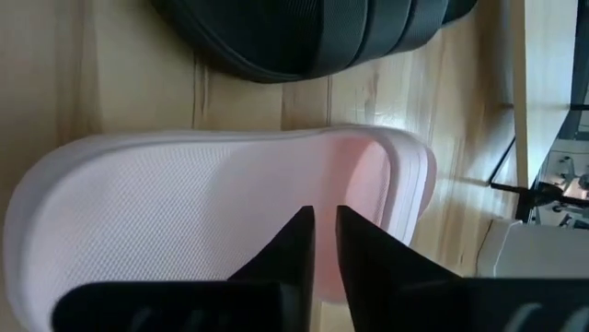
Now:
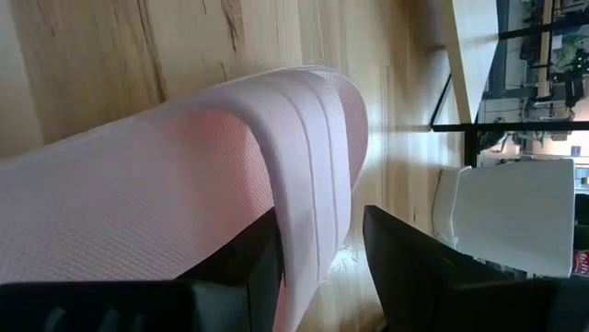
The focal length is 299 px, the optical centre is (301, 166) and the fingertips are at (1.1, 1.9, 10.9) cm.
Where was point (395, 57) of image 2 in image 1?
[468, 129]
